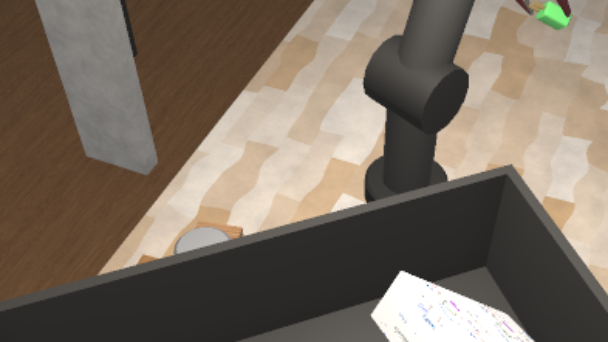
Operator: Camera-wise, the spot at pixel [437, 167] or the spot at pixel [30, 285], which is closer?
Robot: the spot at pixel [437, 167]
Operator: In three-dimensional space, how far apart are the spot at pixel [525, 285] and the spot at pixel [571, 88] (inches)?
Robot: 18.6 in
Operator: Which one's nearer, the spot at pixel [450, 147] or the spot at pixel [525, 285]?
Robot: the spot at pixel [525, 285]
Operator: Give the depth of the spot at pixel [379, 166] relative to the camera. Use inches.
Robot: 42.2 in
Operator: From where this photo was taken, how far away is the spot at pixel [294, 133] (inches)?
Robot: 46.3 in
